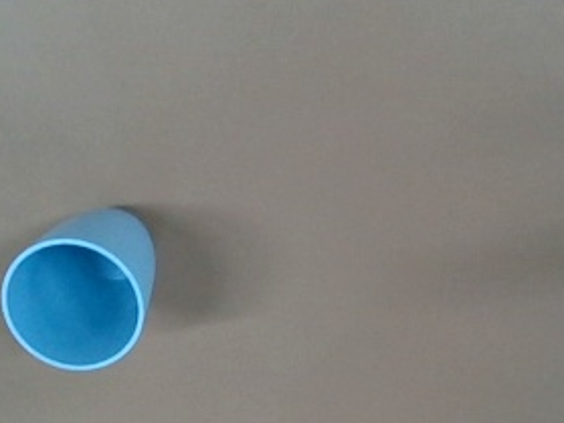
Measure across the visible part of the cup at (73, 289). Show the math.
Actual span ~ 8.0 cm
Opposite edges: (3, 289), (150, 289)
Span in the image = 150 - 3 = 147 px
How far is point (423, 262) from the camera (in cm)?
52.9
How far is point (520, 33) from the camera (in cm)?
47.3
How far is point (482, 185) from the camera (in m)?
0.509
